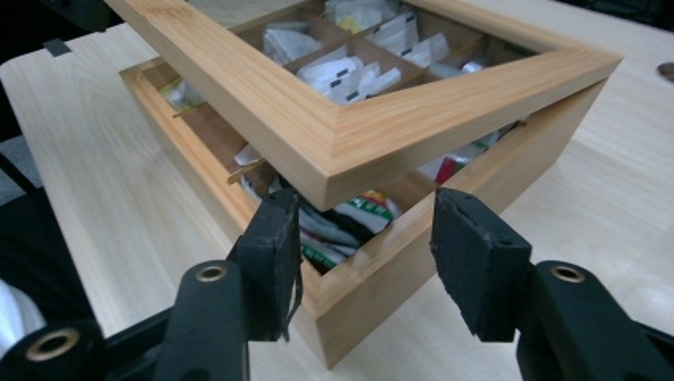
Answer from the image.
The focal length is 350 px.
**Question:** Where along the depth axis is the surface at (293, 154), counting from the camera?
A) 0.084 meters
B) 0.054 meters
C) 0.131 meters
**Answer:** A) 0.084 meters

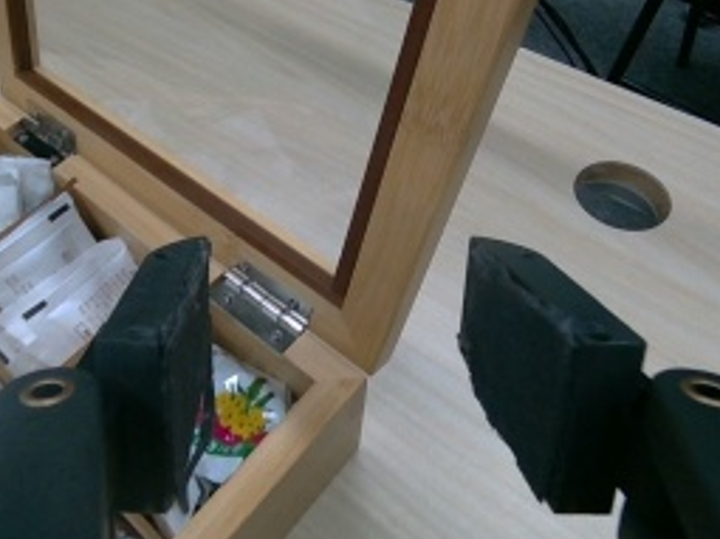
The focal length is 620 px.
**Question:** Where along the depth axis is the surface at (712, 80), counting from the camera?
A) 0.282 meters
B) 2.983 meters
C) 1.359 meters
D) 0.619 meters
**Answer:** C) 1.359 meters

